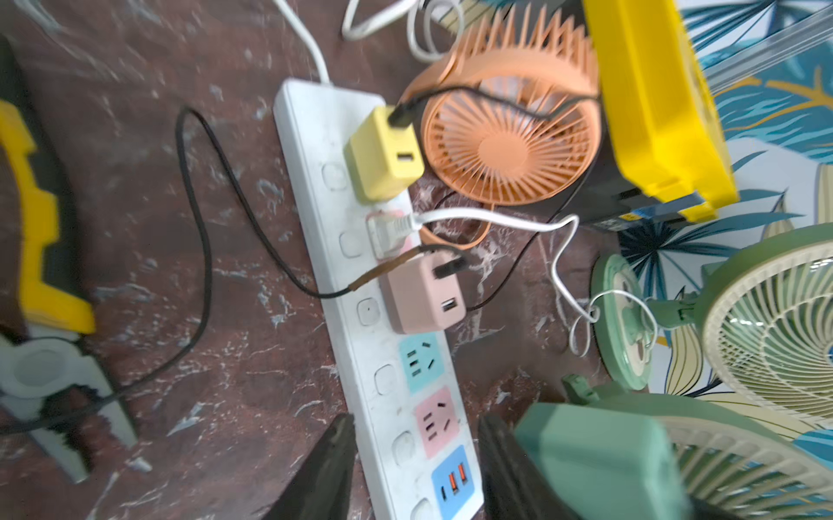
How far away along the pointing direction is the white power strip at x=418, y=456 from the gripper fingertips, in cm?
5.4
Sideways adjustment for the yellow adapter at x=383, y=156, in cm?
left: 1.8
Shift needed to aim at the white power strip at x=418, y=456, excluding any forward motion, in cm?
right: 0.2, down: 10.7
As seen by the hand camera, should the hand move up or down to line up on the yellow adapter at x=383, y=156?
up
